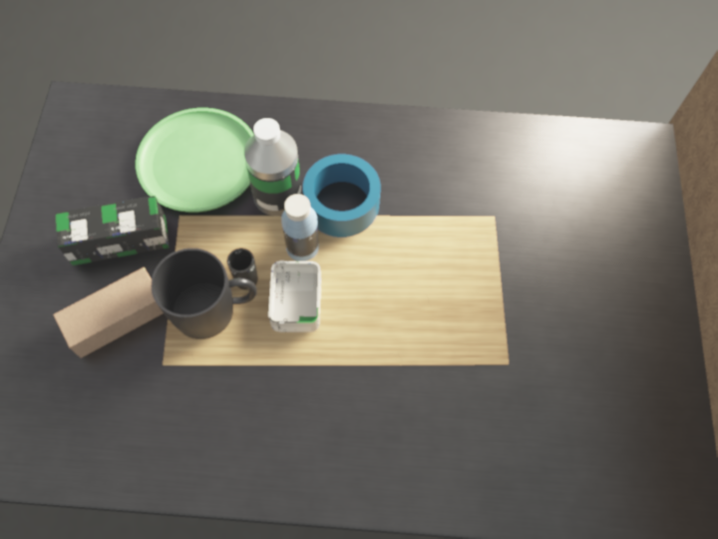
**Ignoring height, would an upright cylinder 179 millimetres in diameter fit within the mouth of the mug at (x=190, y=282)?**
No.

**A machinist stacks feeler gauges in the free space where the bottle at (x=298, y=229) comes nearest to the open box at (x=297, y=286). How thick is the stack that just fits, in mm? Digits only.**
15

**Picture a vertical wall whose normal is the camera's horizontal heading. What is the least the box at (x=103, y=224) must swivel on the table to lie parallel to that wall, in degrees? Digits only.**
12

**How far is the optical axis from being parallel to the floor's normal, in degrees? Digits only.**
25

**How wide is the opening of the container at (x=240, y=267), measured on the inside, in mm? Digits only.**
30

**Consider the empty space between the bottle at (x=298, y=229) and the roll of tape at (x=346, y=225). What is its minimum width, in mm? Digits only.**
11

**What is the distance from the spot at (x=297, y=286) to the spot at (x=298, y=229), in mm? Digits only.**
94

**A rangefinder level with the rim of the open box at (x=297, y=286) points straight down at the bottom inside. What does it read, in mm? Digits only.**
30

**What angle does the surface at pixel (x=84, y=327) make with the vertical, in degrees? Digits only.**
90

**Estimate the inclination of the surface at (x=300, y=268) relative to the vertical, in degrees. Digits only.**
2

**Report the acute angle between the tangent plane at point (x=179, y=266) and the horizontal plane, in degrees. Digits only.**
88

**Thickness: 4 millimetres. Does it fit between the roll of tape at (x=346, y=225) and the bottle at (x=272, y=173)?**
Yes.

